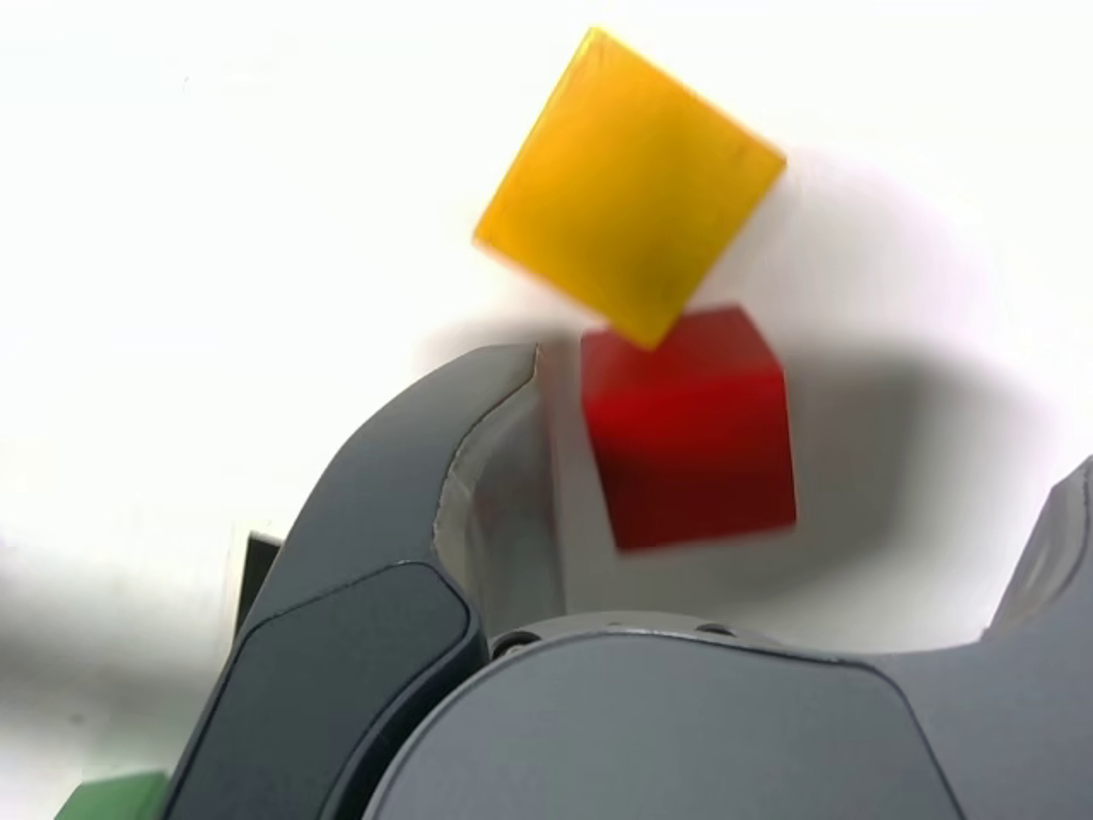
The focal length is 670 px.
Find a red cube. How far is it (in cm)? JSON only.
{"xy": [687, 448], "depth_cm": 13.0}
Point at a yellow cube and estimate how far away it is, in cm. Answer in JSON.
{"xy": [627, 187], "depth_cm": 11.1}
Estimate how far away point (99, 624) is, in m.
0.224
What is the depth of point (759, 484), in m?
0.133
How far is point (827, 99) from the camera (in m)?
0.141
